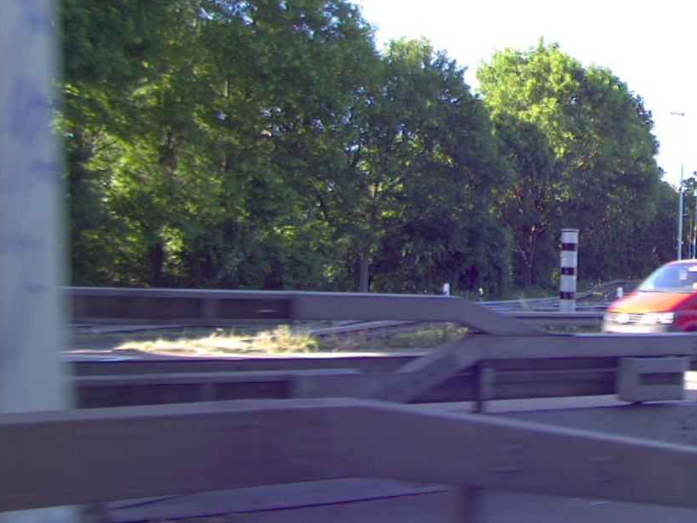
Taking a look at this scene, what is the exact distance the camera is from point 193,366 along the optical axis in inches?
203

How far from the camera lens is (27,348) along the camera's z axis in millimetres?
3366

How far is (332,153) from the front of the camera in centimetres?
3078

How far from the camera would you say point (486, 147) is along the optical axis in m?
35.6

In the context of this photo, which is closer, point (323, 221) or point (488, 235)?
point (323, 221)

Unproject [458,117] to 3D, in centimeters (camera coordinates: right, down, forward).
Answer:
(505, -639, 3842)

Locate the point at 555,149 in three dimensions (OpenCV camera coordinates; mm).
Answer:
(12194, -6442, 48408)

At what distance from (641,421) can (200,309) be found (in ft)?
10.6

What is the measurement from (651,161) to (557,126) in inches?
315

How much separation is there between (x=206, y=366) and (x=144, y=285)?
1.94 ft

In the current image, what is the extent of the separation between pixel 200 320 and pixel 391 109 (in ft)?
97.7

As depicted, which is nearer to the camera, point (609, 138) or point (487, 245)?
point (487, 245)

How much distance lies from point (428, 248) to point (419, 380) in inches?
1387

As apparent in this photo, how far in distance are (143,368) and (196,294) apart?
0.51 m

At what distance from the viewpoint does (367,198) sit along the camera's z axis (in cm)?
3556

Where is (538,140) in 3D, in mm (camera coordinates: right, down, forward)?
(10273, -6364, 44457)

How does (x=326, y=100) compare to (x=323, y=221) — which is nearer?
(x=326, y=100)

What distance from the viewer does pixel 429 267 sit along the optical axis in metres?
44.0

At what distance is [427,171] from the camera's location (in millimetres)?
34202

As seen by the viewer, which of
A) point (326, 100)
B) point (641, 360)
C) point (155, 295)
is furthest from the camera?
point (326, 100)

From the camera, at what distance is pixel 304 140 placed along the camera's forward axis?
101 feet

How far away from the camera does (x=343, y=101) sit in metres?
29.5

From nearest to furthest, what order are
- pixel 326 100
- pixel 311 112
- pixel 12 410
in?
1. pixel 12 410
2. pixel 326 100
3. pixel 311 112
